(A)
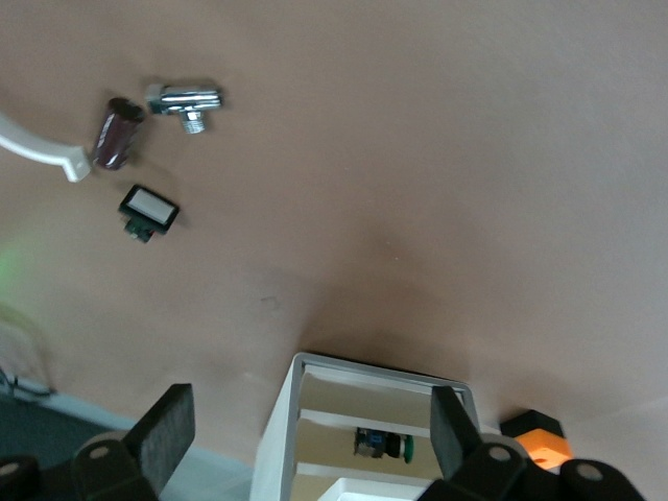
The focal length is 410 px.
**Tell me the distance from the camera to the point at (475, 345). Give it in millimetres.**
560 mm

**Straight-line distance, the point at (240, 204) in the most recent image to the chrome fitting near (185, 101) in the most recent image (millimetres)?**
118 mm

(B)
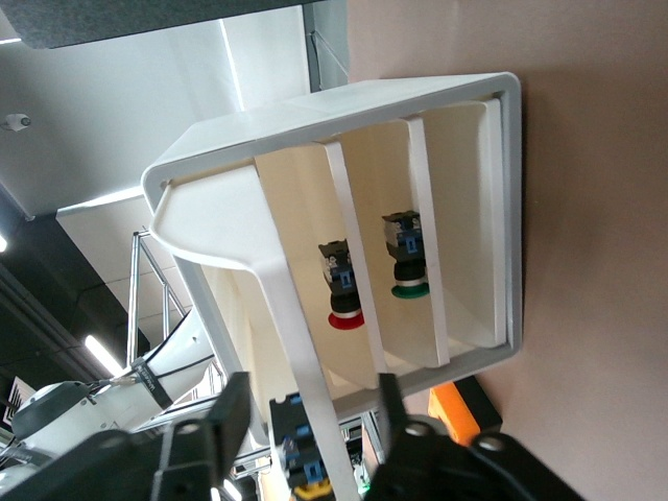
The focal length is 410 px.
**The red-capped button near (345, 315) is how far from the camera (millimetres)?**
371 mm

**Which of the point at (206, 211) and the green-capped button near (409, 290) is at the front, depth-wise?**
The point at (206, 211)

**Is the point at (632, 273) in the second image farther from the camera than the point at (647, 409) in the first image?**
No

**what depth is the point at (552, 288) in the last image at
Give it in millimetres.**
350 mm

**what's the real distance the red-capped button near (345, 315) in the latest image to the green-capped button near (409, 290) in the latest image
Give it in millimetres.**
64 mm

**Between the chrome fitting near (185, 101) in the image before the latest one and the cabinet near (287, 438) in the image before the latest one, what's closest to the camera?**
The chrome fitting

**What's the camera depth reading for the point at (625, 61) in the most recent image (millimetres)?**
233 mm

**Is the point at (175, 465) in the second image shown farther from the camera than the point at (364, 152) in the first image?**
No

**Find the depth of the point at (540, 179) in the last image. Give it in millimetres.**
328 mm

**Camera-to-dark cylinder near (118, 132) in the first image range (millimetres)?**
341 mm

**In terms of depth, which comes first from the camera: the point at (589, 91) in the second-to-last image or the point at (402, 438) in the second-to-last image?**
The point at (589, 91) in the second-to-last image

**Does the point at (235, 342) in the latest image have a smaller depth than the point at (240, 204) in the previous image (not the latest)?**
Yes

